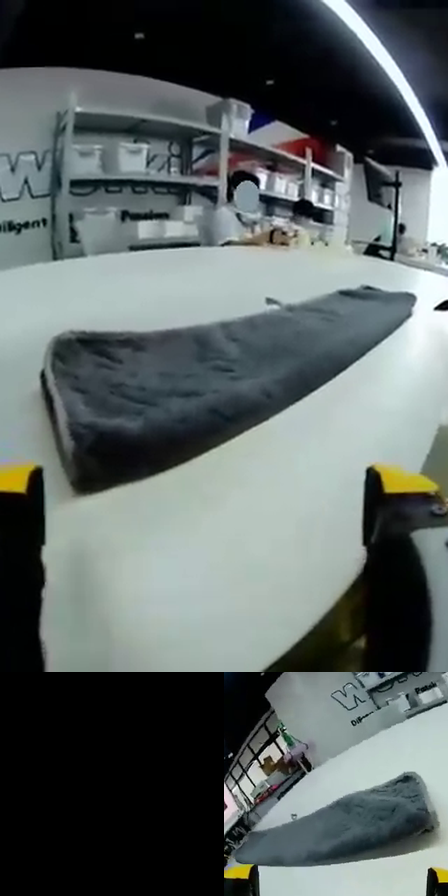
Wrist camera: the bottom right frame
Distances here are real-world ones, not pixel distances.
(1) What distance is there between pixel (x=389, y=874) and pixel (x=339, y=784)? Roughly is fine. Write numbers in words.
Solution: four hundred thirty-three millimetres
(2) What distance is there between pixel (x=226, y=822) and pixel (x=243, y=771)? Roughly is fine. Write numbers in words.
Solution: four thousand nine hundred thirteen millimetres
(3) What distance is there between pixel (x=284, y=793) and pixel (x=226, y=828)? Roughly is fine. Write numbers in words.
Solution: one thousand nine hundred eighty millimetres
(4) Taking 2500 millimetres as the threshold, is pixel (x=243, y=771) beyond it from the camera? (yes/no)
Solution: yes
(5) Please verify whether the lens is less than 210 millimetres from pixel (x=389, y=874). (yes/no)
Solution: yes
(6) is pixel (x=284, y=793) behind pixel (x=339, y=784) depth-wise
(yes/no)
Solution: yes
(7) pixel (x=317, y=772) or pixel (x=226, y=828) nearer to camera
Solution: pixel (x=226, y=828)
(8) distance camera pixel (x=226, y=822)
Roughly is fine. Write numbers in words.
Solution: eight hundred six millimetres
